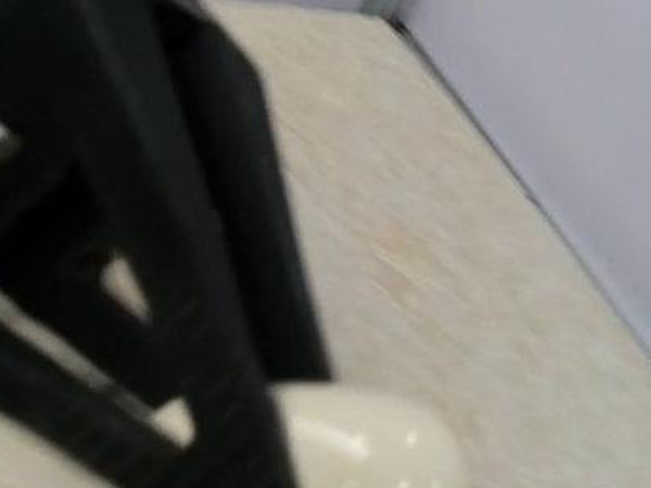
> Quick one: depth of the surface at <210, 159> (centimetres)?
Somewhere near 14.4 cm.
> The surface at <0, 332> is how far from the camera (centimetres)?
Close to 11.3 cm.
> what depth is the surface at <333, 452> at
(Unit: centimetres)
11.2 cm, roughly.
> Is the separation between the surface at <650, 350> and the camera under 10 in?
No.
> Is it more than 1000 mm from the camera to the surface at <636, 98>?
No.
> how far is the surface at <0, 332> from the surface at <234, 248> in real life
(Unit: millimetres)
~44 mm
